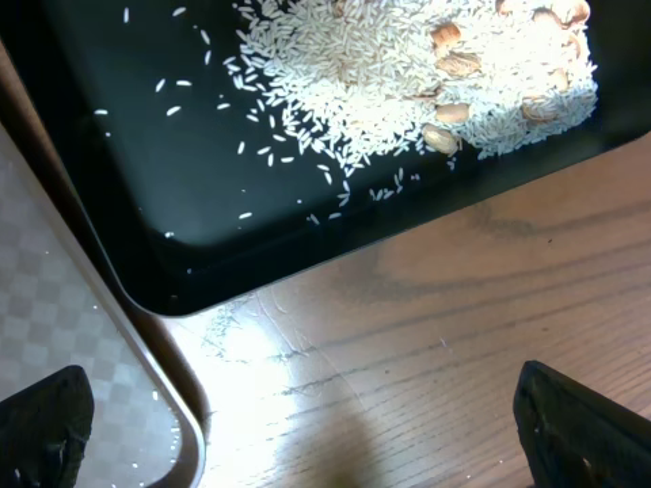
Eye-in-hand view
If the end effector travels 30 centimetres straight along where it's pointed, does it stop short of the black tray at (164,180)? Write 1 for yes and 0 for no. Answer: 0
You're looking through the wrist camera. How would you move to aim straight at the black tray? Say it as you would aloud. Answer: Seven centimetres left, one centimetre up.
